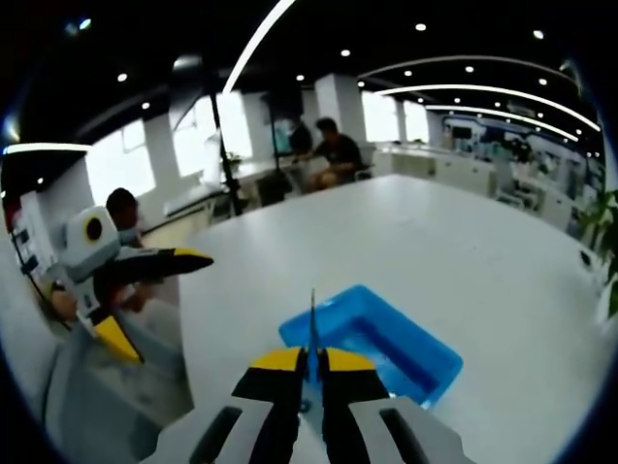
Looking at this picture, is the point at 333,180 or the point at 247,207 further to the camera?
the point at 247,207

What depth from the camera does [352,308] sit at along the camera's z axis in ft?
0.851

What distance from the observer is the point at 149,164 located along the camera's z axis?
2837 mm

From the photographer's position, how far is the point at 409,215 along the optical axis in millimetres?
569

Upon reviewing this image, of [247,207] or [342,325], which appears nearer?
[342,325]

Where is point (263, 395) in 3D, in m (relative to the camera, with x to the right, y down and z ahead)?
(-0.017, 0.059, 0.055)

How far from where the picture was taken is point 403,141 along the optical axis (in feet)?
15.153

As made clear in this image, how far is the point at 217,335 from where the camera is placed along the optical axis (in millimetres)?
263

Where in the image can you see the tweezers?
(312, 325)

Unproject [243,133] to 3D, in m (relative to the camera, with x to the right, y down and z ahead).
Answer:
(-1.264, -1.918, 3.498)

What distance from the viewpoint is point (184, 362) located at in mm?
215

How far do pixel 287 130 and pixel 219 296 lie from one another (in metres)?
1.799

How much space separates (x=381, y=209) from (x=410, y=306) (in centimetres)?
42.0

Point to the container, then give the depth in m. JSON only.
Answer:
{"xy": [381, 344], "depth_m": 0.217}

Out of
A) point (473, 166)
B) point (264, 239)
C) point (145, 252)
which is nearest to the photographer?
point (145, 252)

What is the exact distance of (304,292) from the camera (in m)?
0.337

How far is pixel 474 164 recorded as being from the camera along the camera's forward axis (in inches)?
67.06

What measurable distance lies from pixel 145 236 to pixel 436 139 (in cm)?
777.6

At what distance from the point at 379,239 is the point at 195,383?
1.516 ft
